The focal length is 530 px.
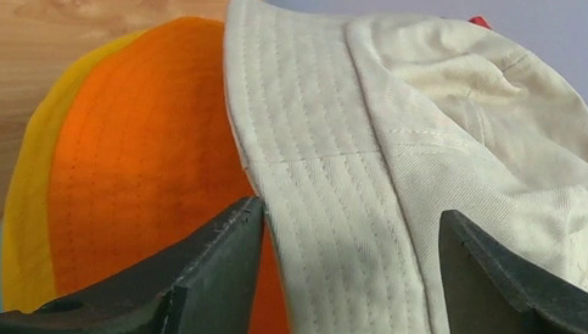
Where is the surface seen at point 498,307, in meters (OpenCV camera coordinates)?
(0.033, 0.023, 0.082)

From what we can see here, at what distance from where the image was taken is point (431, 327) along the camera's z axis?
6.01 inches

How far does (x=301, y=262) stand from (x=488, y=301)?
67 mm

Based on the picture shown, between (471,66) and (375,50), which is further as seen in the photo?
(471,66)

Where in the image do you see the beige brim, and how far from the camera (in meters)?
[339,218], 0.154 meters

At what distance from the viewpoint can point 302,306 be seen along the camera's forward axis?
0.145 meters

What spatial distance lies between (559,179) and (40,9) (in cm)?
40.6

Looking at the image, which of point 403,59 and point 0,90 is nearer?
point 403,59

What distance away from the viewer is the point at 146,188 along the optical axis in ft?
0.640

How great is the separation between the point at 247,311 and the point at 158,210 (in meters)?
0.075

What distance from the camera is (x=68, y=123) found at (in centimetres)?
20.2

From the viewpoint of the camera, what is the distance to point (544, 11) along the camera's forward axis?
2.247 ft

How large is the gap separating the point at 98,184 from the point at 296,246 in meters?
0.085

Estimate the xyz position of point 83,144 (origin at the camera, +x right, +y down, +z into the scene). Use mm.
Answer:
(-75, -8, 199)

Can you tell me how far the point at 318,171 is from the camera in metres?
0.158

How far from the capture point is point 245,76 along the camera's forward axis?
0.176 meters

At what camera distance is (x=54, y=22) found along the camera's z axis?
0.440m

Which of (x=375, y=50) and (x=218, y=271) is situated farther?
(x=375, y=50)
